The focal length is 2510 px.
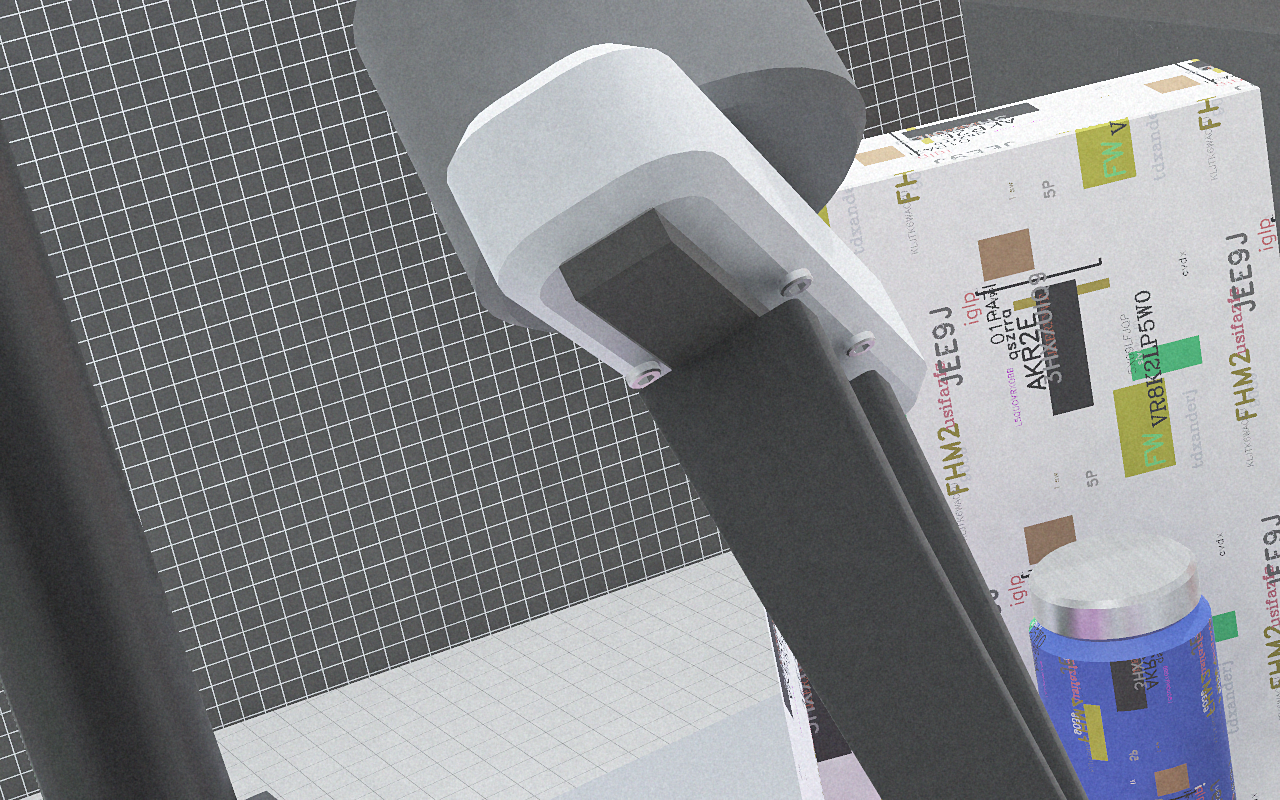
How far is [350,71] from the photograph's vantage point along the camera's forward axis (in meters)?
2.98

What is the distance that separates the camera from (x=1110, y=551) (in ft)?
2.78

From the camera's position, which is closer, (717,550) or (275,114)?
(275,114)

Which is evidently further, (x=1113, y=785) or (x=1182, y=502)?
(x=1182, y=502)

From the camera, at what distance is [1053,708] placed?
2.757 ft

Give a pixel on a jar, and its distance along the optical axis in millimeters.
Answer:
(1131, 668), 816 millimeters

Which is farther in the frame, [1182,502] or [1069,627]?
[1182,502]

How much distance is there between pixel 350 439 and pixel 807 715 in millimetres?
2228

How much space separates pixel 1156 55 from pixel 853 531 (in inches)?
75.05

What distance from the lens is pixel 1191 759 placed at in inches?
32.71

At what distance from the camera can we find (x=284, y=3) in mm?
2926

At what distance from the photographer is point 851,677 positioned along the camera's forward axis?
32.5 cm

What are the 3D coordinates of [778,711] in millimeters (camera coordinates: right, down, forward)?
(62, 139, 1122)

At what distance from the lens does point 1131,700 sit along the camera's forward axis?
0.82 m

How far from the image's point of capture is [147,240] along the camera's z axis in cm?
293.6

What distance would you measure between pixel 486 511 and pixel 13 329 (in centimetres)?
247.6

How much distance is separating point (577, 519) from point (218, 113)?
2.318 feet

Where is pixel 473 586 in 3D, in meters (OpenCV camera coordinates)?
(-0.213, 0.238, 3.200)
